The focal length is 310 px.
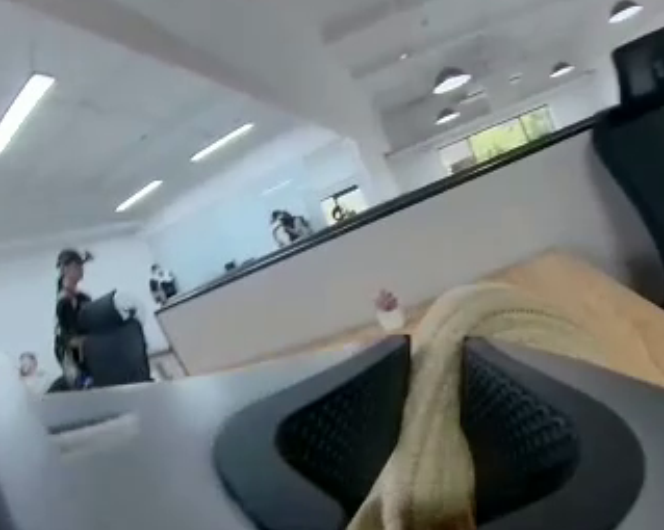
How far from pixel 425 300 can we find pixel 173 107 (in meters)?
5.515

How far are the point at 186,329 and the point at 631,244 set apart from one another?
1.388 meters

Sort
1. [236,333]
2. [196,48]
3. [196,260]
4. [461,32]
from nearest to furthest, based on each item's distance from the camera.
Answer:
[236,333] < [196,48] < [461,32] < [196,260]

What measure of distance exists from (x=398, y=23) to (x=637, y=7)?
3.806 m

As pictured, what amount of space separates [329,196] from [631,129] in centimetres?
555.9

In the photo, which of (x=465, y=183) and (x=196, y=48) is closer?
(x=465, y=183)

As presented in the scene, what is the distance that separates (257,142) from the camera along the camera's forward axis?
5.944 metres

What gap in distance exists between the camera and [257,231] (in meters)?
6.375

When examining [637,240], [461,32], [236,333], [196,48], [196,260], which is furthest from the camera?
[196,260]

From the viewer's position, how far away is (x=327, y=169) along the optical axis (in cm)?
579.1

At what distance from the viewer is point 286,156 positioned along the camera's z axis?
5.883 meters

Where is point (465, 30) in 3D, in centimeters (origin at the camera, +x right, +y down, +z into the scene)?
(226.7, -442.6, 449.0)

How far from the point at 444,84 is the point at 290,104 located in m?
2.176

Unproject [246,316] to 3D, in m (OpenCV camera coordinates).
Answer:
(-0.258, 0.158, 1.011)

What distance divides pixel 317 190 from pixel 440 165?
2.879 m

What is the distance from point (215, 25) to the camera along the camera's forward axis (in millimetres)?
1706

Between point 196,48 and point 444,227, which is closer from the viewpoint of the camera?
point 444,227

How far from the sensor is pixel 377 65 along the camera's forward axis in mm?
5177

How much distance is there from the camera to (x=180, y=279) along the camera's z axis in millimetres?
7080

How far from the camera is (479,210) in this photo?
70.3cm

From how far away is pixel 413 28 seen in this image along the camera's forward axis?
4.159 metres

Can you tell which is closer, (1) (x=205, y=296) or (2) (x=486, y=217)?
(2) (x=486, y=217)

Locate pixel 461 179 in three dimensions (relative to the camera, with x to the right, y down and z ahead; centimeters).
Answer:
(30.8, -20.4, 70.2)
